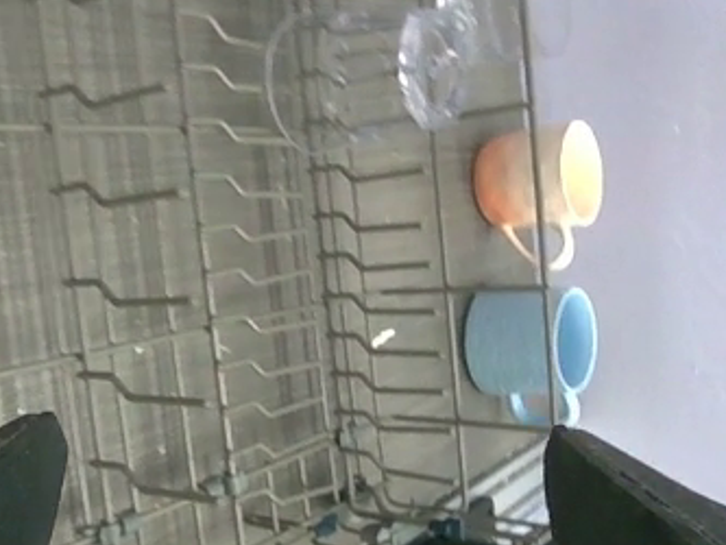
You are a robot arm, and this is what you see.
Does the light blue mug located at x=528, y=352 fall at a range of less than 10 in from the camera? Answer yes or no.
no

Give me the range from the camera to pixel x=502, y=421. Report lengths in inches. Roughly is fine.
It's 32 in away.

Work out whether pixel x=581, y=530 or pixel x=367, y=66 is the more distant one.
Pixel x=367, y=66, it's more distant.

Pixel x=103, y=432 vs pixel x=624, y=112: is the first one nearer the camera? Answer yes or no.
yes

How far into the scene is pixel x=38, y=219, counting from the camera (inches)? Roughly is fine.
I'd say 17 in.

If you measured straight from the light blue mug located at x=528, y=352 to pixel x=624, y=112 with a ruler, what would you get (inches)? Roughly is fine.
The distance is about 12 in.

